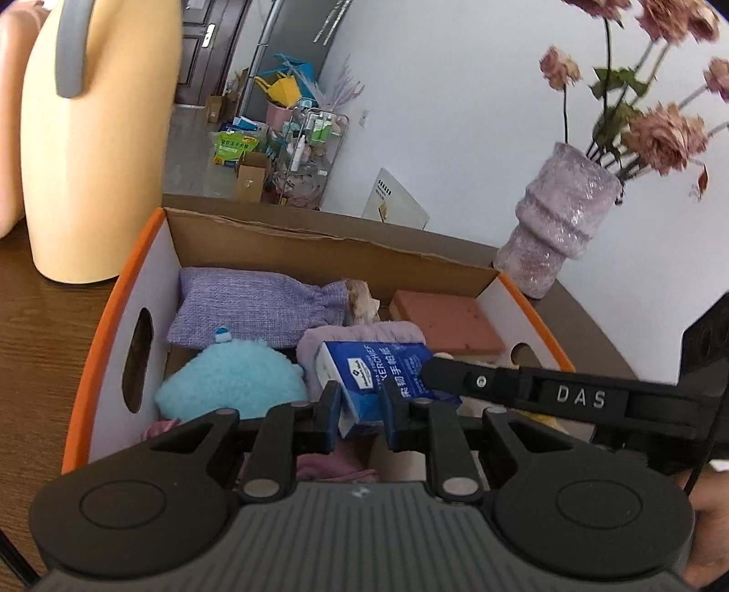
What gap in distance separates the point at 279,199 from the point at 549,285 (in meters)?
1.752

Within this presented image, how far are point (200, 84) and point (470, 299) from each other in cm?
446.4

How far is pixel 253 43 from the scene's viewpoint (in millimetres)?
2967

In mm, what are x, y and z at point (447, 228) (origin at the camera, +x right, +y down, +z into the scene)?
(268, -238, 1037)

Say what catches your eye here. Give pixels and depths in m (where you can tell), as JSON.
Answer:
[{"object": "open cardboard box", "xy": [137, 269], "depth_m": 0.165}, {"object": "light blue plush toy", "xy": [233, 383], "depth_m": 0.169}, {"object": "lilac fluffy cloth", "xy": [365, 333]}, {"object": "blue tissue pack", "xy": [378, 378]}, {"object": "dark wooden table", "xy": [50, 319]}, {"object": "lilac vase", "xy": [561, 223], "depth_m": 0.427}]

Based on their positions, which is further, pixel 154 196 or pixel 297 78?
pixel 297 78

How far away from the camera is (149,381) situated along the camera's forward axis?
6.37 inches

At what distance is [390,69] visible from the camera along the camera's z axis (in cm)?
137.0

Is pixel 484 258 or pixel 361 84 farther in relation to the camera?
pixel 361 84

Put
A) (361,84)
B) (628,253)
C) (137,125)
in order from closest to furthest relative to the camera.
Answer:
(137,125) → (628,253) → (361,84)

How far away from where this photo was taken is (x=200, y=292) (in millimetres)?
209

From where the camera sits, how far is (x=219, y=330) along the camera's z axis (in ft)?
0.632

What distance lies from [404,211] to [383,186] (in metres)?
0.212

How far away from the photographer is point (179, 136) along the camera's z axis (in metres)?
2.558

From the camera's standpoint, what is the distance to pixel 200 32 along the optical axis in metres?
2.733

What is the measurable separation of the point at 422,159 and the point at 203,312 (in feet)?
3.758

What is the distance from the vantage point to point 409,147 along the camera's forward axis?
1.228 meters

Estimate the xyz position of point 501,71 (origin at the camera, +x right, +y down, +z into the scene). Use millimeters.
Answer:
(427, -716, 802)
